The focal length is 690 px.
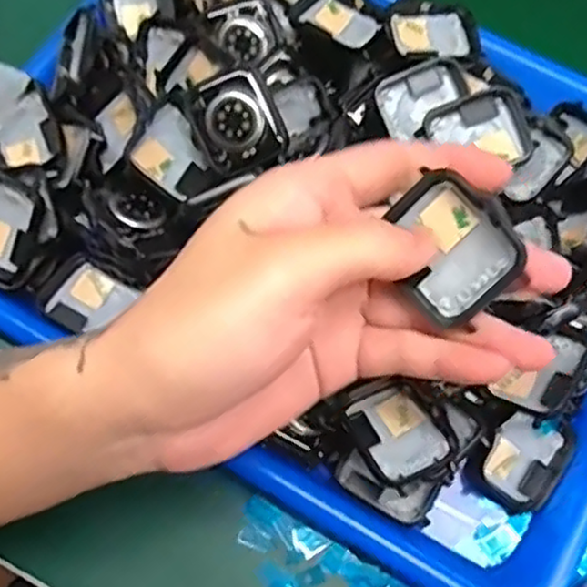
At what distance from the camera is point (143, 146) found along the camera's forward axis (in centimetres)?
31.3

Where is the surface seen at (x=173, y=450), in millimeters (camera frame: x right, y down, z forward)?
(-38, 50, 216)

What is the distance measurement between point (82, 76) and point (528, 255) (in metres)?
0.23

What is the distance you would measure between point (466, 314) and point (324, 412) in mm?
93

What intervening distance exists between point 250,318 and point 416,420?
116mm

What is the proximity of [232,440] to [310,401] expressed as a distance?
0.108 feet

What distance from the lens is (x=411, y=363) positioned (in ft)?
0.74

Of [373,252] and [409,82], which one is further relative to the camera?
[409,82]

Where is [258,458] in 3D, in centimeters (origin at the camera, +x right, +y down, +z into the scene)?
(-1.4, 6.9, 28.4)

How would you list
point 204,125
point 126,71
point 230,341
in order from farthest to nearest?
point 126,71 > point 204,125 > point 230,341

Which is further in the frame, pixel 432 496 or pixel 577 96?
pixel 577 96

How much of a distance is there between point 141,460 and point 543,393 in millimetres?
166

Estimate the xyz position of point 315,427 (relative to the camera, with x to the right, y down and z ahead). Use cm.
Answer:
(0.9, 5.8, 29.4)

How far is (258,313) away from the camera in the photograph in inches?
7.49

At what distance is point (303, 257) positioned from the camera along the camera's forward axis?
0.19 metres

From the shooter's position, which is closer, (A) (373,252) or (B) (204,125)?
(A) (373,252)

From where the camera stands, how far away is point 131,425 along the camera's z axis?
207 millimetres

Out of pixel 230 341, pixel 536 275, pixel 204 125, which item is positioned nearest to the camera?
pixel 230 341

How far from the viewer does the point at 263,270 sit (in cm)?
19.0

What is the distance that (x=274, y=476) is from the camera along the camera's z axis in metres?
0.28

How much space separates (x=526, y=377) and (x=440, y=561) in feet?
0.28

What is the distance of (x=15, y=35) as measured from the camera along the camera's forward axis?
432 millimetres

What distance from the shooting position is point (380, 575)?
0.28 metres
